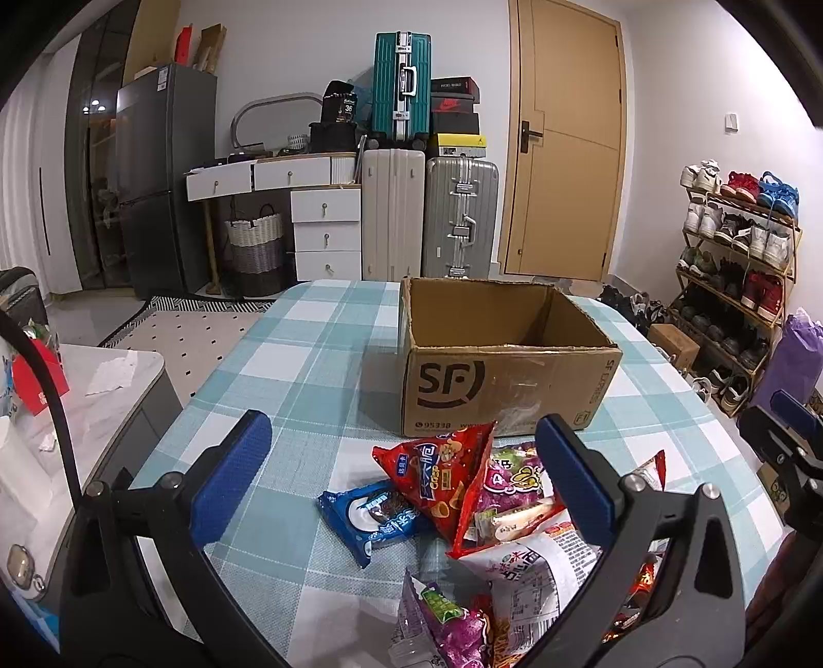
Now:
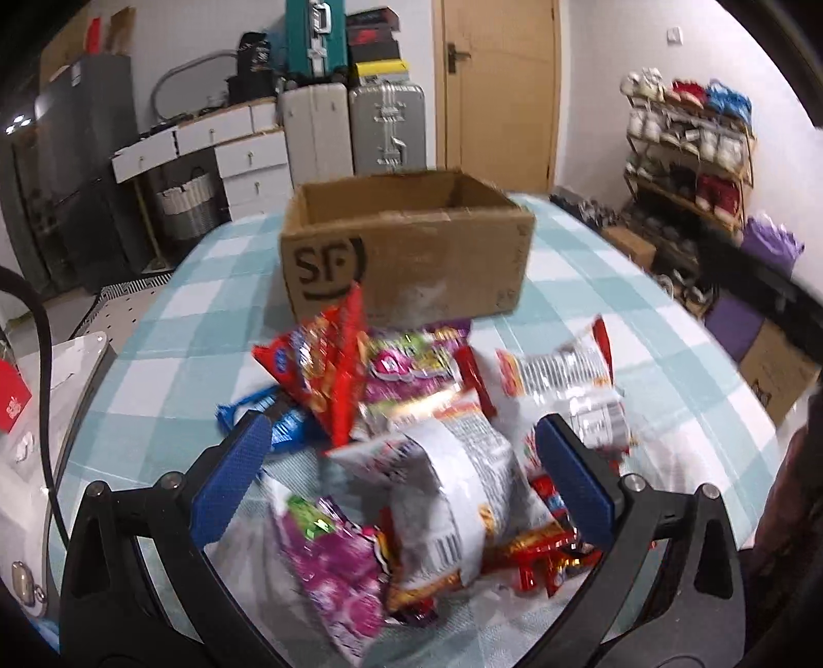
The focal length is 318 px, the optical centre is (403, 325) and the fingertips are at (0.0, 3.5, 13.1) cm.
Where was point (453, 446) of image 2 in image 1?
[561, 553]
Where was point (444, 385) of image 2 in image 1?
[537, 500]
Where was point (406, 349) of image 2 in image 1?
[502, 461]
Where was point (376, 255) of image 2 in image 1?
[492, 378]
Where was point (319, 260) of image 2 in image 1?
[441, 375]
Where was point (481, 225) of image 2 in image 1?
[579, 358]
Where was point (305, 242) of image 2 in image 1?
[433, 358]
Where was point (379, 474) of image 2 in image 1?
[499, 574]
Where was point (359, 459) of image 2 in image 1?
[487, 563]
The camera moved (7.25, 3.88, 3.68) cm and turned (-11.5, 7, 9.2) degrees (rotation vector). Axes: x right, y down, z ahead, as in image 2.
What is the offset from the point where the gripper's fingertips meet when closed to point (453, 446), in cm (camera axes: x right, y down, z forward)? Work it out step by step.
Same point in image 1: (561, 553)
Lens distortion: too large to triangulate
Depth by eye ≈ 12.4 cm
Right of the camera ≈ 2.1 cm
Down from the camera ≈ 5.0 cm
From the fingertips = (right, down, depth) - fingertips = (2.1, 5.0, 12.4) - (0.0, 3.5, 13.1) = (2.1, 1.5, -0.7) cm
Between the fingers? maybe
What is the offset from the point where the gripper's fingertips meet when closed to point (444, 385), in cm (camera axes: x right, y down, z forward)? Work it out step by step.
Same point in image 1: (537, 500)
Lens distortion: too large to triangulate
Depth by eye ≈ 21.3 cm
Right of the camera = (x - centre x) * depth / focal length = (444 - 403) * 21.3 / 318 = 2.7 cm
Down from the camera = (y - centre y) * depth / focal length = (385 - 325) * 21.3 / 318 = 4.0 cm
From the fingertips = (right, down, depth) - fingertips = (2.7, 4.0, 21.3) - (0.0, 3.5, 13.1) = (2.7, 0.5, 8.2) cm
Between the fingers? no
